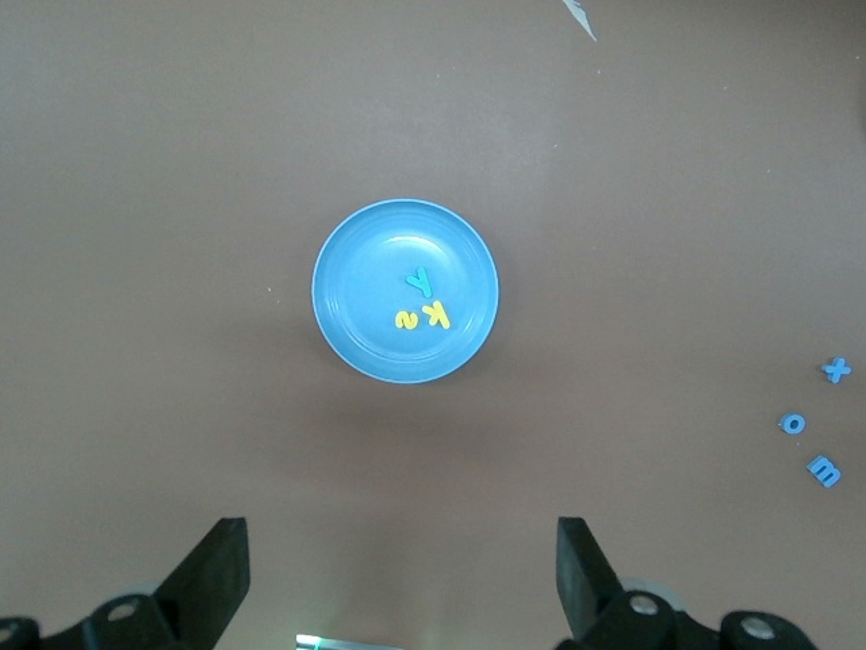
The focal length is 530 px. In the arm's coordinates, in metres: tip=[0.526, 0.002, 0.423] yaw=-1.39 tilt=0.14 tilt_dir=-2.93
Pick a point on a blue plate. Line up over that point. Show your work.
Blue plate: pixel (403, 276)
Where the gripper would land: (425, 299)
Offset right in the picture ≈ -0.023 m
Offset up in the picture ≈ 0.025 m
Picture right, in the arm's axes = (cos(yaw), sin(yaw)) = (cos(-1.39), sin(-1.39)) = (0.180, -0.984)
Picture up, in the arm's axes = (-sin(yaw), cos(yaw)) = (0.984, 0.180)
Move = offset right × picture right + offset up × picture up = -0.023 × (0.180, -0.984) + 0.025 × (0.984, 0.180) = (0.020, 0.027) m
Goal = tip + move = (0.526, 0.002) + (0.020, 0.027) = (0.546, 0.029) m
Length of the move = √(0.020² + 0.027²) = 0.034 m
Lined up to begin with (within 0.02 m)? 0.034 ≥ 0.02, so no
